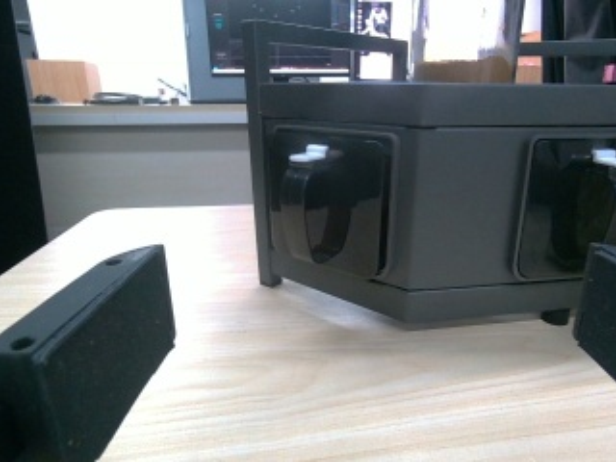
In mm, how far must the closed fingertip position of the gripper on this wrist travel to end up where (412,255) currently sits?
103

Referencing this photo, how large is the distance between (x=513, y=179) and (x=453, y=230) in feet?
0.131

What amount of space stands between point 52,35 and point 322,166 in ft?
13.915

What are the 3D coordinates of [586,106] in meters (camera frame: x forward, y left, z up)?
(0.205, -0.142, 0.063)

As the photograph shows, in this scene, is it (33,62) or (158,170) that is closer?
(158,170)

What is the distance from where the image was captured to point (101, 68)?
359.2 centimetres

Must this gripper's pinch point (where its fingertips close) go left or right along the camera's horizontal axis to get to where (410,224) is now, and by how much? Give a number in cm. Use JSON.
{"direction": "right", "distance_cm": 3.5}

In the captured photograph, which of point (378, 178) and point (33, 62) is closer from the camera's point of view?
point (378, 178)

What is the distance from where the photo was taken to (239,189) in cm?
159.3

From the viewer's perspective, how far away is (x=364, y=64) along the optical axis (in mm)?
1822

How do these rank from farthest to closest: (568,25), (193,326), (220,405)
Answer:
(568,25) > (193,326) > (220,405)

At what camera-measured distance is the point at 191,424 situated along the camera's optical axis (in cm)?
16.6

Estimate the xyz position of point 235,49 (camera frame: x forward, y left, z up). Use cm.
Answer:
(178.4, 30.4, 76.9)

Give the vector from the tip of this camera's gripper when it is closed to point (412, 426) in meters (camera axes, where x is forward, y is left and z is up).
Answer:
(0.049, -0.025, -0.069)

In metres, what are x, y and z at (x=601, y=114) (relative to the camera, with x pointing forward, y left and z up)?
(0.207, -0.152, 0.060)

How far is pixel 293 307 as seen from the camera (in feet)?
0.873

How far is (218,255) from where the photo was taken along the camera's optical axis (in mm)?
363

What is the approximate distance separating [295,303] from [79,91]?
3.789 metres

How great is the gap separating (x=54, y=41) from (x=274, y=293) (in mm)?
4183

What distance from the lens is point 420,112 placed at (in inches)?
7.49

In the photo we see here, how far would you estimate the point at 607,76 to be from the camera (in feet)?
4.244

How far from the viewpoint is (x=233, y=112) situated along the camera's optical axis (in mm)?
1505

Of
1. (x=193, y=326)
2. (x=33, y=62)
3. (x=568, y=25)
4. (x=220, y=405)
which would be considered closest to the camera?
(x=220, y=405)

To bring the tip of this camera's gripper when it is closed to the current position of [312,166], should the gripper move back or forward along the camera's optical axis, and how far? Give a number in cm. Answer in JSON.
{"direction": "forward", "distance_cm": 8.9}

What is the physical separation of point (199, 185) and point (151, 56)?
2516mm

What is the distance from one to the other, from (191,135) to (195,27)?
2166 mm

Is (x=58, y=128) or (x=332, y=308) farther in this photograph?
(x=58, y=128)
